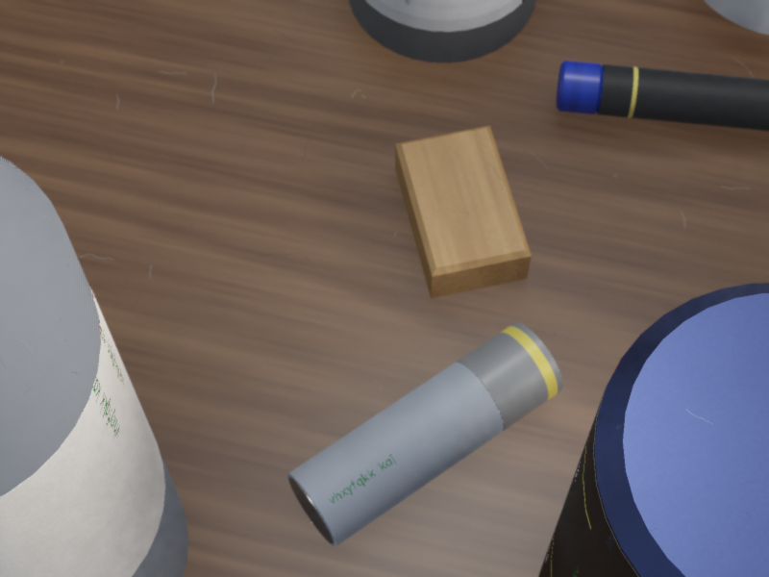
### Tell me the distance between the camera and the block at [461, 212].
A) 15.6 centimetres B) 23.8 centimetres C) 36.2 centimetres
C

### Tell me the distance between the camera and the surface at [351, 507].
A) 12.1 centimetres B) 32.2 centimetres C) 52.4 centimetres D) 19.8 centimetres
B

### Tell me the distance between the camera and the surface at [118, 369].
A) 25.2 centimetres B) 53.7 centimetres C) 11.8 centimetres
A

### Tell me the distance between the camera and the surface at [483, 30].
A) 62.7 centimetres B) 160.3 centimetres C) 100.3 centimetres D) 39.3 centimetres
D

### Tell me the distance between the camera and the battery at [425, 433].
A) 57.8 centimetres B) 32.8 centimetres
B

### Tell me the distance between the camera and the surface at [559, 6].
A) 21.9 centimetres B) 11.7 centimetres C) 77.6 centimetres D) 41.3 centimetres
D

### Say whether the surface at [277, 141] is located less than 59 centimetres from the camera that shot this.
A) Yes B) No
A

### Work out how far the block at [461, 212] is from the battery at [425, 433].
A) 6.5 centimetres B) 3.1 centimetres
A

